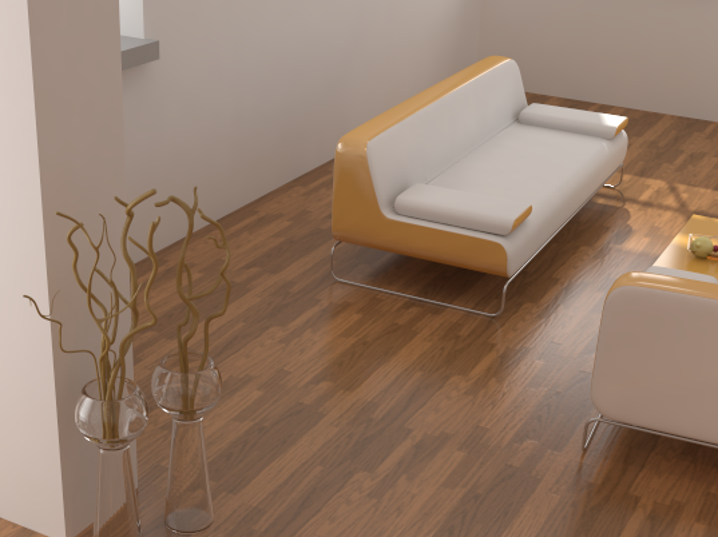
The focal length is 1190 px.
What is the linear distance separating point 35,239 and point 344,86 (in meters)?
4.05

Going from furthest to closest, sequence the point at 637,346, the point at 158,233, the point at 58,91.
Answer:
the point at 158,233 > the point at 637,346 > the point at 58,91

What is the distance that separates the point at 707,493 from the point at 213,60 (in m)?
3.06

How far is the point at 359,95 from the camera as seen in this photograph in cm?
711

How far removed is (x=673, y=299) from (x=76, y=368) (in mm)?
1813

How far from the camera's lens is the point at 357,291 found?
5.21 metres

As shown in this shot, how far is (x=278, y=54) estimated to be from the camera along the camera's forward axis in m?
6.16

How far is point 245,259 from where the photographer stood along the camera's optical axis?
5487 millimetres

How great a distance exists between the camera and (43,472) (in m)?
3.35

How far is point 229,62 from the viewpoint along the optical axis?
5753 mm

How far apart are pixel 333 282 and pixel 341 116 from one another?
192cm

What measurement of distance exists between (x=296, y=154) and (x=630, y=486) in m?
3.26

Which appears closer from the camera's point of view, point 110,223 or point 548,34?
point 110,223

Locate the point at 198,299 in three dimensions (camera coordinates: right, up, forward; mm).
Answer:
(-687, -135, 5050)

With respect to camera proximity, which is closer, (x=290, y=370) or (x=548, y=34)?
(x=290, y=370)

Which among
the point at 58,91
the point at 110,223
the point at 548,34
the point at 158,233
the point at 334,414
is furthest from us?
the point at 548,34

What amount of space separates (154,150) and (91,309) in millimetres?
2387

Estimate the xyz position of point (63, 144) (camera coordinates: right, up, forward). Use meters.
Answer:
(-0.76, 0.32, 3.04)

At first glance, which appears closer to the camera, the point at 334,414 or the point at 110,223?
the point at 110,223

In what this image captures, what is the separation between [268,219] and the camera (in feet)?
19.7

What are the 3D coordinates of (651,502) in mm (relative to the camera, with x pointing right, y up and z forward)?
(931, -747, 3775)

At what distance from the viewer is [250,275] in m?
5.32

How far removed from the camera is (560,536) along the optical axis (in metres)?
3.58
